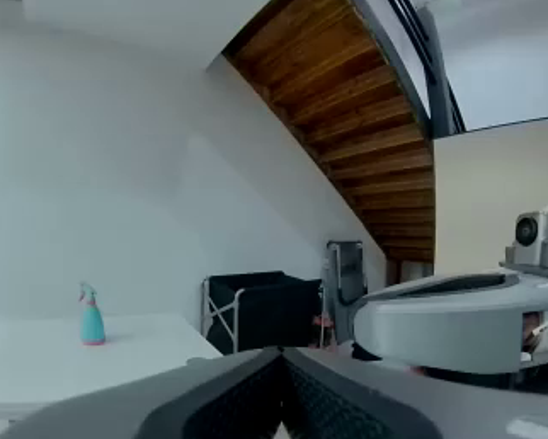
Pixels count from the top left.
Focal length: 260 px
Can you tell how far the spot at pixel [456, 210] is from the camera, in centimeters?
Along the camera's viewing axis, the spot at pixel [456, 210] is 133.6 centimeters out.
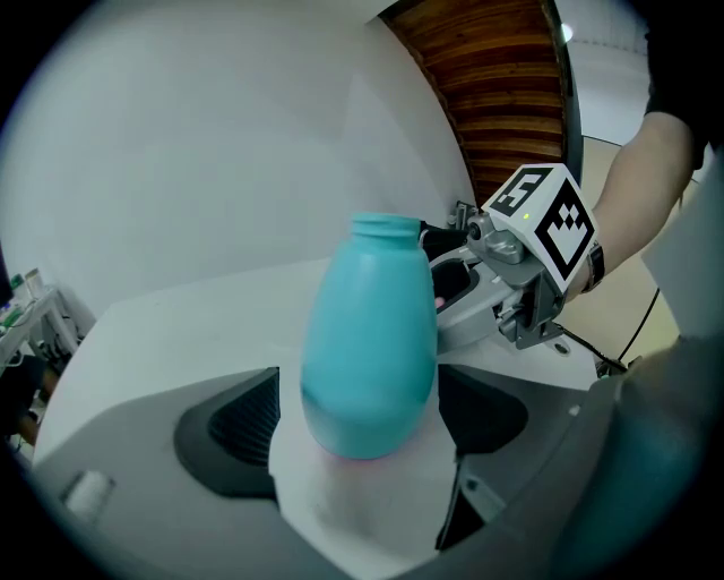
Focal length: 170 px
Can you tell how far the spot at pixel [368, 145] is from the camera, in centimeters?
Along the camera's viewing axis, the spot at pixel [368, 145] is 102.2 centimeters out.
